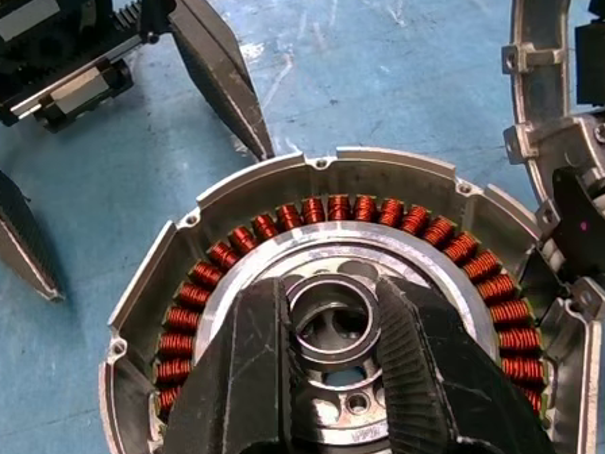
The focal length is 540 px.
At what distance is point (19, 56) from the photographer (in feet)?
0.554

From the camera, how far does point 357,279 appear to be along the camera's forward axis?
0.363ft

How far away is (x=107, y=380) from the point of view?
103 millimetres

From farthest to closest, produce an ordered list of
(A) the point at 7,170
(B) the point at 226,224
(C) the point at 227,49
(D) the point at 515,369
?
(A) the point at 7,170 → (C) the point at 227,49 → (B) the point at 226,224 → (D) the point at 515,369

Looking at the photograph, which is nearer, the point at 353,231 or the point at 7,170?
the point at 353,231

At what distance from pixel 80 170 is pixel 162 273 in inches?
3.64

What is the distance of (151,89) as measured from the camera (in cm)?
21.3

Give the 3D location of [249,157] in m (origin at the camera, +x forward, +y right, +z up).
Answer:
(0.180, -0.018, 0.023)

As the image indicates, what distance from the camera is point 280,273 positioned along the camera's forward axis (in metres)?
0.111

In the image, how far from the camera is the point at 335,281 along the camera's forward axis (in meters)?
0.104

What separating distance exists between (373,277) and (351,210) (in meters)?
0.027

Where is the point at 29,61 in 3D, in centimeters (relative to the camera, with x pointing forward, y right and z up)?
(17.2, -9.1, 5.5)

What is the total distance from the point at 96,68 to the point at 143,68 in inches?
1.52

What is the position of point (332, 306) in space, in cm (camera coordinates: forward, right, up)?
(10.6, 0.6, -1.6)

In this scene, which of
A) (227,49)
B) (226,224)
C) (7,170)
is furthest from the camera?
(7,170)

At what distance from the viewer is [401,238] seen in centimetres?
11.3

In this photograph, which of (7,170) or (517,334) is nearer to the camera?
(517,334)

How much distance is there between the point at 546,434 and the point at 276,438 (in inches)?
1.26

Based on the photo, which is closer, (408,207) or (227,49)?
(408,207)

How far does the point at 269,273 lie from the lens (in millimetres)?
111

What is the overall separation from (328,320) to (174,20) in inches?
4.19

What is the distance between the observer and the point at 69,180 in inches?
7.38
